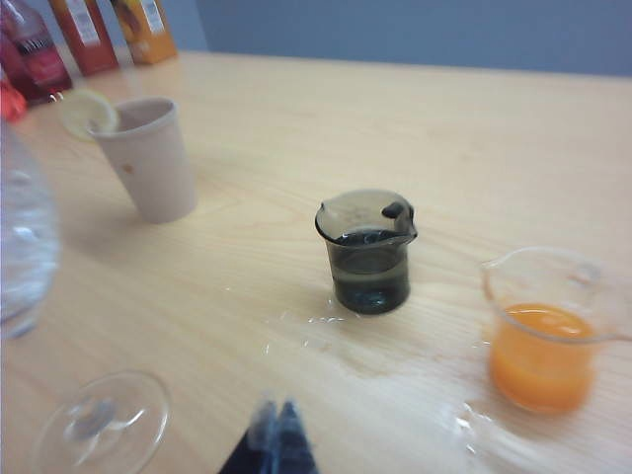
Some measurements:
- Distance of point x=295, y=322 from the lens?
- 30.2 cm
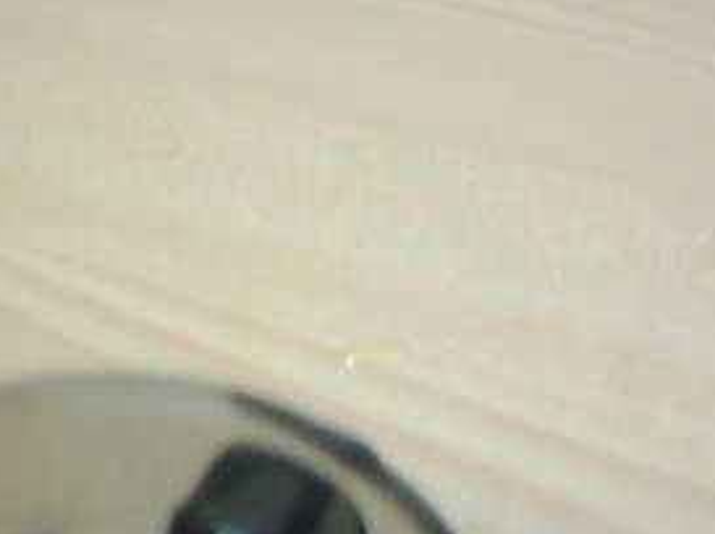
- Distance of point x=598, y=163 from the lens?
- 23.2 cm
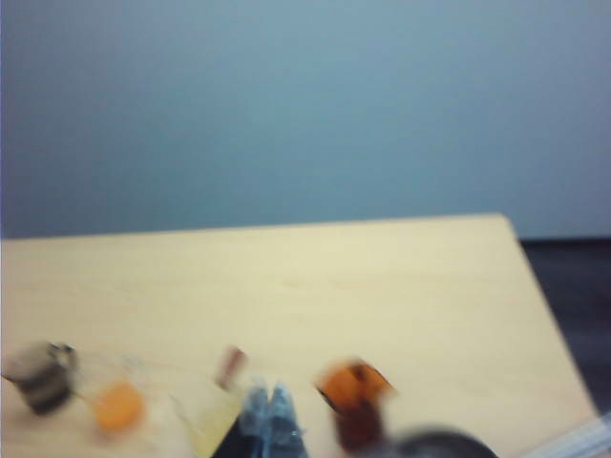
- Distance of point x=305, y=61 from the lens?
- 113.9 cm
